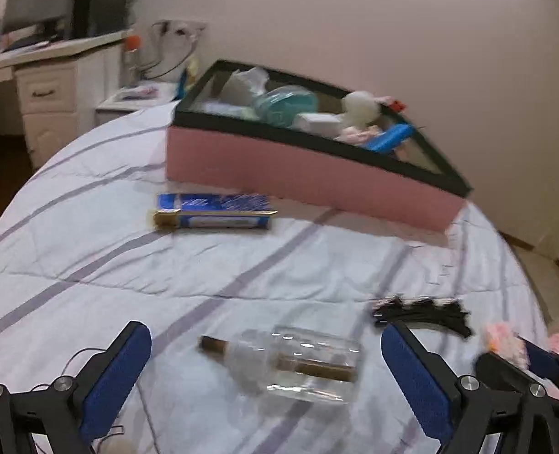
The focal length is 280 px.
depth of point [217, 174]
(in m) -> 0.21
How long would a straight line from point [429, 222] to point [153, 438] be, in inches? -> 11
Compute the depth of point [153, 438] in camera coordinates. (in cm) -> 8
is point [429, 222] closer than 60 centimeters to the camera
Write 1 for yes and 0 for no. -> 1
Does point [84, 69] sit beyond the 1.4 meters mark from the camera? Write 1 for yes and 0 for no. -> 0
